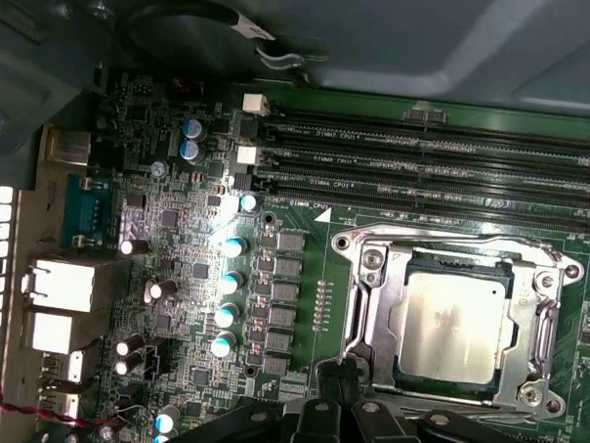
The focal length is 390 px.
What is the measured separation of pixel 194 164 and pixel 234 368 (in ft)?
0.294

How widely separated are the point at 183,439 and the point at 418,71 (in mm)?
141

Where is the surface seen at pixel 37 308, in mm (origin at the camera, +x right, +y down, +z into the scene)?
(-97, 33, 144)

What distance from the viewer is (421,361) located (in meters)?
0.154

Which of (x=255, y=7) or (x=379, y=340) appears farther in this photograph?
(x=379, y=340)

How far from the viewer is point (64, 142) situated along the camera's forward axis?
0.145 metres

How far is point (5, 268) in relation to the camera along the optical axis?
0.134 meters

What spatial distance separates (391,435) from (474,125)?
12.4 centimetres

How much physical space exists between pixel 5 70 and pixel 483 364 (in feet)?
0.604

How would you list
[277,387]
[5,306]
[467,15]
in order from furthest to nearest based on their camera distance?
[277,387] > [5,306] > [467,15]

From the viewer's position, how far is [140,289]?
0.170 meters

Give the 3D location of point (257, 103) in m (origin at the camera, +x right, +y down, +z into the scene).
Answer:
(-0.014, -0.045, 0.146)

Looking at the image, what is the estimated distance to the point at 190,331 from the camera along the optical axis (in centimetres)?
16.8

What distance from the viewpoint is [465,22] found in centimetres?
10.8

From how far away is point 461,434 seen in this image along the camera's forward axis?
9.4cm

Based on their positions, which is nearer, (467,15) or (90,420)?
(467,15)

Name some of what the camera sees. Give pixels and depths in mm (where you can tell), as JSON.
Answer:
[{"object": "thin lever wire", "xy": [447, 240]}, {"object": "cpu cover", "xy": [376, 321], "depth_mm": 156}]

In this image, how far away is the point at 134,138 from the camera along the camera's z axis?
0.169 metres
